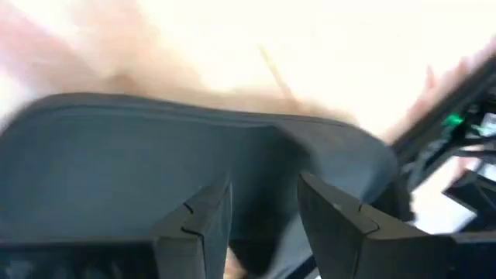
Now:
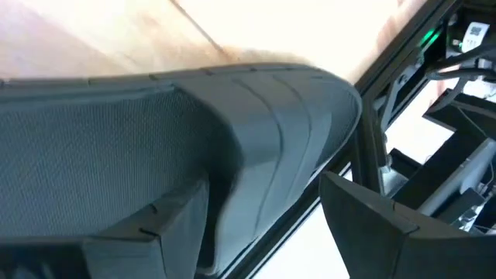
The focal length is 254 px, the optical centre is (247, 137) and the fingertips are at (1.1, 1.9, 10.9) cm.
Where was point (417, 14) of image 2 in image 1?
[443, 100]
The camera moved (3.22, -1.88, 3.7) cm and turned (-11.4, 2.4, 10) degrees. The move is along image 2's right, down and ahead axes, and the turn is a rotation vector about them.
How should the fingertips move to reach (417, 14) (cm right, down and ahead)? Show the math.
Match in image 1: (443, 100)
Lens distortion: small
Without the rotation = (443, 100) rotated by (11.4, -2.4, -10) degrees = (424, 14)
Disparity in x = 424 - 417 = 7 px, too small to triangulate
Depth by eye ≈ 21.5 cm
Right of the camera ≈ 14.6 cm
Down from the camera ≈ -10.5 cm
Offset = (right, down, depth) - fingertips = (14.6, -10.5, 21.5) - (1.1, 1.9, 10.9) = (13.5, -12.4, 10.6) cm
If I closed now, would that point be between the fingertips? no
